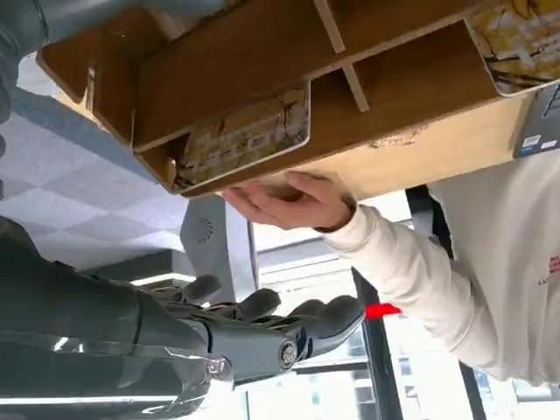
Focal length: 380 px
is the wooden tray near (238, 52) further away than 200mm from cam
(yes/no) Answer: No.
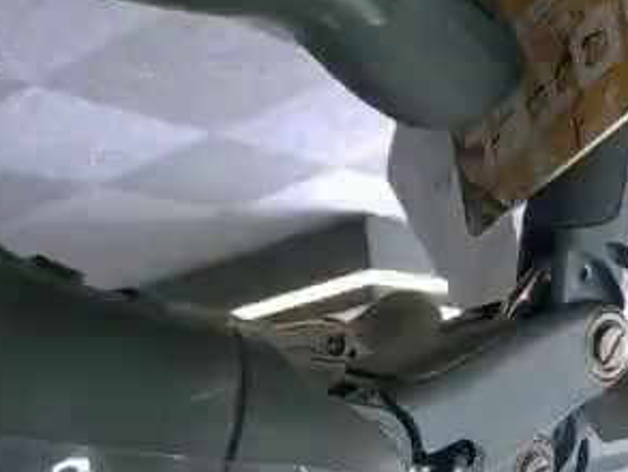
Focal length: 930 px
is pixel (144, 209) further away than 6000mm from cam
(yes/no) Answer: No.
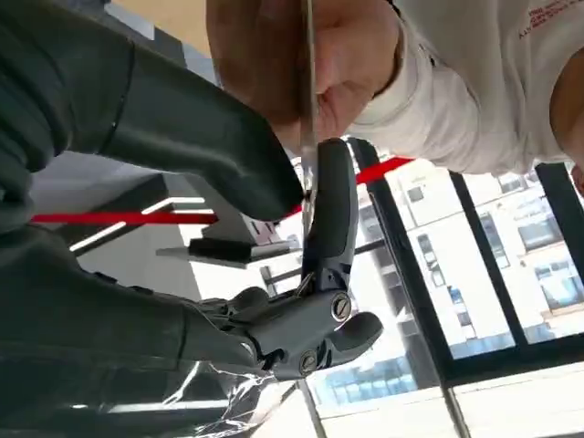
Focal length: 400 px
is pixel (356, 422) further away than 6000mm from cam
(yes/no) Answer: No.
